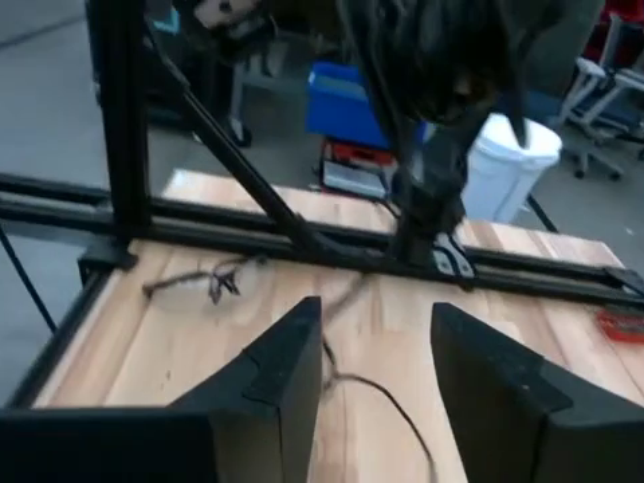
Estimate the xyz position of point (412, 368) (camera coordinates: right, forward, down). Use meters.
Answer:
(0.097, 0.461, 0.136)

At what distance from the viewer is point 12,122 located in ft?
7.149

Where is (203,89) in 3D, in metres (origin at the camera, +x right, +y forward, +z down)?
(-0.614, 2.277, -0.789)

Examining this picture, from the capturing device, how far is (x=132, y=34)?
15.90 inches

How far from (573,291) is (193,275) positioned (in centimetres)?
51.2

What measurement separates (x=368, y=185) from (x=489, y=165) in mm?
657

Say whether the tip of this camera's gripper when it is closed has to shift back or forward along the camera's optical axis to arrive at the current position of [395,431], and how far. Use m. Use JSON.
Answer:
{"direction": "forward", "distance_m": 0.289}

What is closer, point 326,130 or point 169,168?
point 326,130

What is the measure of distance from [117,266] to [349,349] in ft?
0.910

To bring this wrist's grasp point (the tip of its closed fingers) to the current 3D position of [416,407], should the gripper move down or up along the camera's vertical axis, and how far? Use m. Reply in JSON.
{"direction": "down", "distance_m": 0.144}

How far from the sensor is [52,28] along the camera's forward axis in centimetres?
306.5

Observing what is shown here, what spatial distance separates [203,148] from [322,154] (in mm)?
635

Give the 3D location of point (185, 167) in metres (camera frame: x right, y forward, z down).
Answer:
(-0.658, 2.132, -0.360)

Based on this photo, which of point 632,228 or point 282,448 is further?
point 632,228

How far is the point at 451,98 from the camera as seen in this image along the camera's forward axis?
0.111m

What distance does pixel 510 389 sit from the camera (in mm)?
66

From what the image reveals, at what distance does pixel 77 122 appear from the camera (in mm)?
2284

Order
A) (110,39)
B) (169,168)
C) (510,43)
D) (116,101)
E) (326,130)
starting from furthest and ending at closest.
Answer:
1. (169,168)
2. (326,130)
3. (116,101)
4. (110,39)
5. (510,43)

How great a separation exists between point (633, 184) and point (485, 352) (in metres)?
3.884

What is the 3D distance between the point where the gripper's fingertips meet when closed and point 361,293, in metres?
0.438

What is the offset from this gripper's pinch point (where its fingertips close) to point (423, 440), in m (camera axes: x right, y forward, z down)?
(0.079, 0.287, 0.165)

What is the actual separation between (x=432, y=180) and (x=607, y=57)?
3225mm

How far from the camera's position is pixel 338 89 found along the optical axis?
1.882 meters

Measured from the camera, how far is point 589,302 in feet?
1.985

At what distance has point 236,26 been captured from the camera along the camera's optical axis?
8.79 inches

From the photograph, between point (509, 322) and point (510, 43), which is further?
point (509, 322)

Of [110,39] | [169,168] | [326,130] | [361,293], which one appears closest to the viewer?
[110,39]
